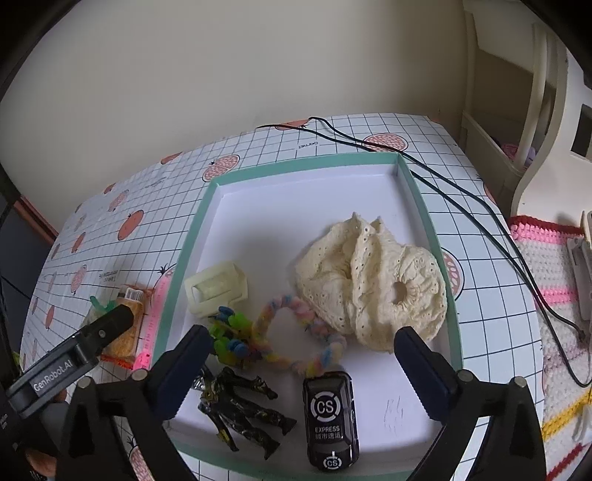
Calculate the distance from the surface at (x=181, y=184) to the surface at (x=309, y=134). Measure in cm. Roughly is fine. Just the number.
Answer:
24
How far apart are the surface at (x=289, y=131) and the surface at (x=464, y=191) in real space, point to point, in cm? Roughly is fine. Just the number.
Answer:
29
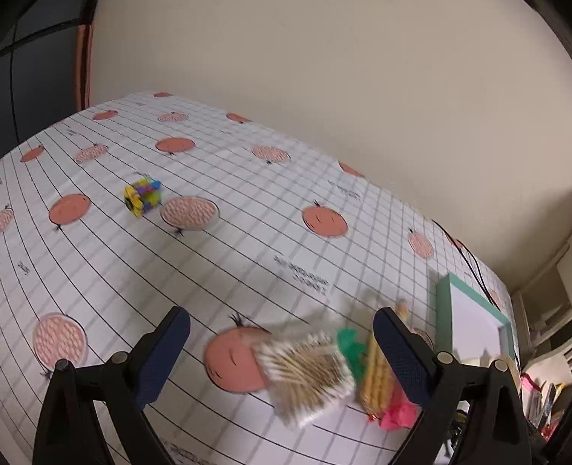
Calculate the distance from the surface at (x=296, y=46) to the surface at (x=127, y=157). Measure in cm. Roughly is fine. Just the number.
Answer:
43
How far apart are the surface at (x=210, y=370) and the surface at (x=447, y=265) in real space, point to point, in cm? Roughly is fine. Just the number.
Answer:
42
